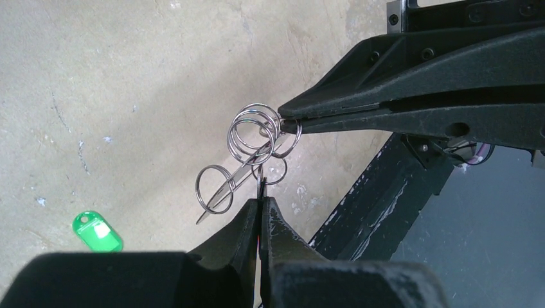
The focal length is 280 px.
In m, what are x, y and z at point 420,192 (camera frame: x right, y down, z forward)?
(0.212, 0.052, 0.404)

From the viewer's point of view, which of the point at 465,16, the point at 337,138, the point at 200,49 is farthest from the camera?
the point at 337,138

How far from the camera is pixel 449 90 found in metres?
0.118

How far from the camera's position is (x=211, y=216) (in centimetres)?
28.6

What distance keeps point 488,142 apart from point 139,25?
0.964ft

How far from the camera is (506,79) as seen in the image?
0.110 metres

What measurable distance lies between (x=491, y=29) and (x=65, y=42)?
30.6cm

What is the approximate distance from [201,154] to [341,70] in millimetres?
178

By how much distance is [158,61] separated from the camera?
0.886ft

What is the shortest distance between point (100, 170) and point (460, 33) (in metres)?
0.280

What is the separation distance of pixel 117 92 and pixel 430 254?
456mm

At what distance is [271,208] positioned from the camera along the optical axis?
0.126 m

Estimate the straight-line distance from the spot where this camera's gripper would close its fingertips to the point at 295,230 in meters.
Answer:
0.190

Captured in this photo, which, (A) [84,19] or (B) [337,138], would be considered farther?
(B) [337,138]

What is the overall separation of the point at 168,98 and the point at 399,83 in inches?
8.78

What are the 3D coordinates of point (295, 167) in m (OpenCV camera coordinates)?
(0.023, 0.013, 0.330)

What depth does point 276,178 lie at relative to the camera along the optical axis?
31.9cm

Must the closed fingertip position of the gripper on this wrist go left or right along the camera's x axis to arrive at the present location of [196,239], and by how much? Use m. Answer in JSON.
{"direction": "left", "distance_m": 0.073}

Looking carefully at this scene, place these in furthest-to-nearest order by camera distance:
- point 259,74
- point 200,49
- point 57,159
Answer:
point 259,74 > point 200,49 > point 57,159

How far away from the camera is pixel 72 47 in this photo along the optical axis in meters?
0.241

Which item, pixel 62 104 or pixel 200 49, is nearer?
pixel 62 104

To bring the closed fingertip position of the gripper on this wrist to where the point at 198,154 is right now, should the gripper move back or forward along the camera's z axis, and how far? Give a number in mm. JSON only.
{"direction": "forward", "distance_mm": 135}

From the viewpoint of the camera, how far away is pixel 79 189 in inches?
9.40

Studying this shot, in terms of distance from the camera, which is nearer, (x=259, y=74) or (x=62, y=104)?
(x=62, y=104)

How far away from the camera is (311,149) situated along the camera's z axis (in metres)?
0.339

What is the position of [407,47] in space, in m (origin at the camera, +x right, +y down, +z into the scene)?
(0.070, -0.058, 0.147)

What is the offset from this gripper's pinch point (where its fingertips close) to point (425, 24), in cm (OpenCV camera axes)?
(9.3, -10.1, 0.8)
